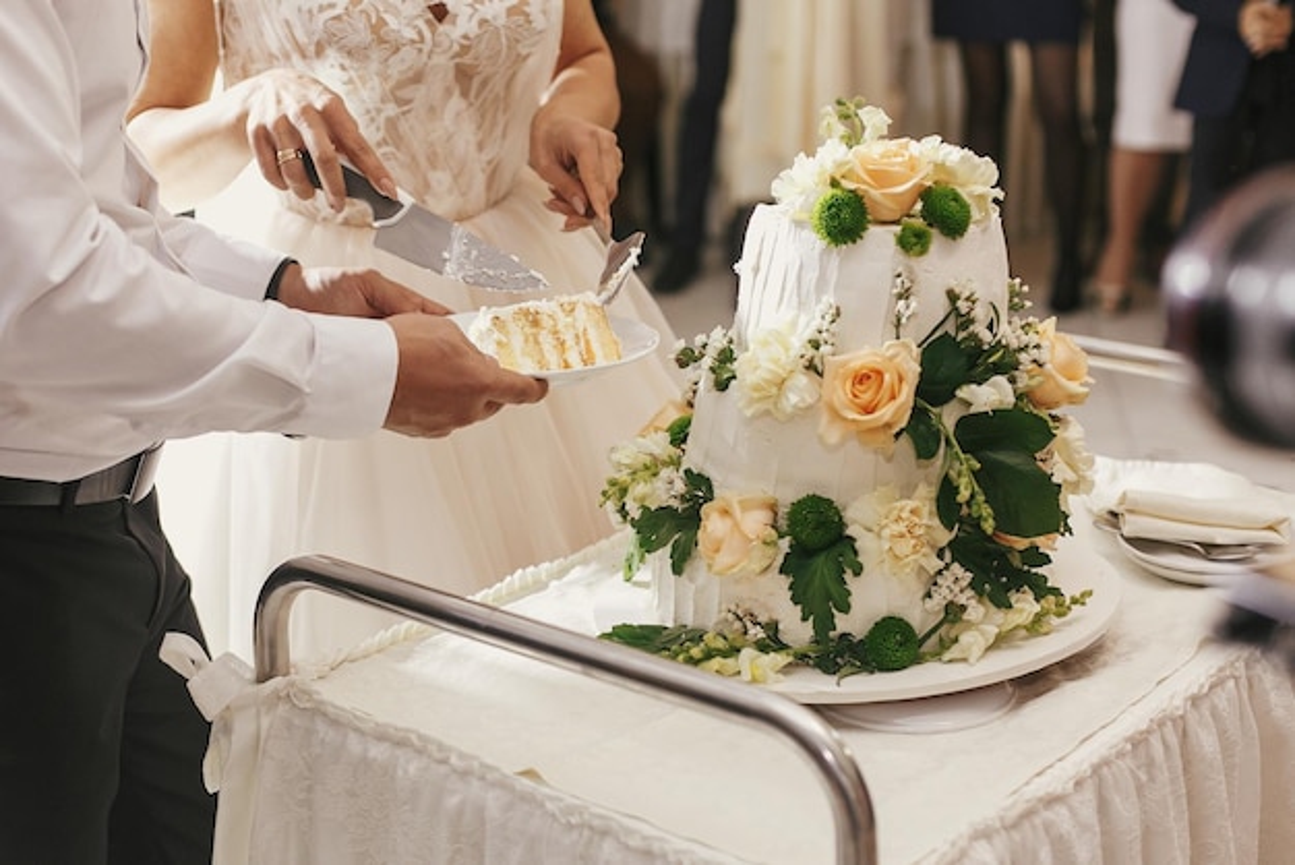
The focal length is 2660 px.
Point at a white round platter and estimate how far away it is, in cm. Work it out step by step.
Pixel: (994, 661)
Opposite edges: (770, 690), (1118, 590)
Size in the image = √((1118 - 770)² + (690 - 590)²) = 362 px
Physical size ≈ 30.4 cm
Distance = focal length · physical size / size in the image = 2660 · 30.4 / 362 = 223.4 cm
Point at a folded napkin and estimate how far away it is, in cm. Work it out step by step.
Pixel: (1202, 518)
Opposite edges: (1116, 512), (1289, 524)
Size in the image = √((1289 - 1116)² + (524 - 512)²) = 173 px
Physical size ≈ 16.6 cm
Distance = focal length · physical size / size in the image = 2660 · 16.6 / 173 = 255.2 cm
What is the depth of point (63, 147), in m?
2.089
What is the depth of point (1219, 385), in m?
1.704
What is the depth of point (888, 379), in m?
2.178
